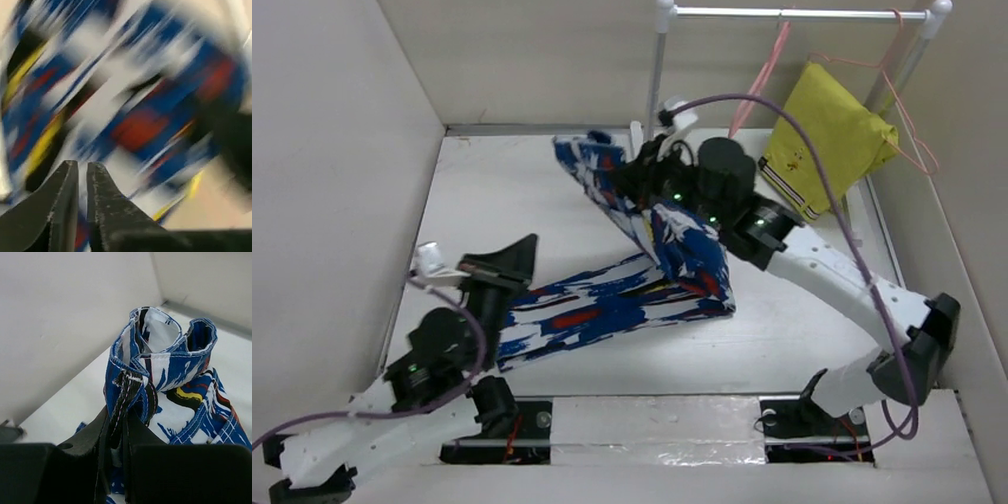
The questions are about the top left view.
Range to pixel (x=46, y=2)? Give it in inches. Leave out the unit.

10.7

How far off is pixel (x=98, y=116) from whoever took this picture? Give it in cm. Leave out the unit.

27.9

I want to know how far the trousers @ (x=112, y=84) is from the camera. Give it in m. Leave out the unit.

0.274

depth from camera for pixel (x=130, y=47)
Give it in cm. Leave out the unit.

27.0

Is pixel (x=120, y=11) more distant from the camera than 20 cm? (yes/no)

yes

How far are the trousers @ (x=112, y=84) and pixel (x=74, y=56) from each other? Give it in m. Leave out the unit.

0.036

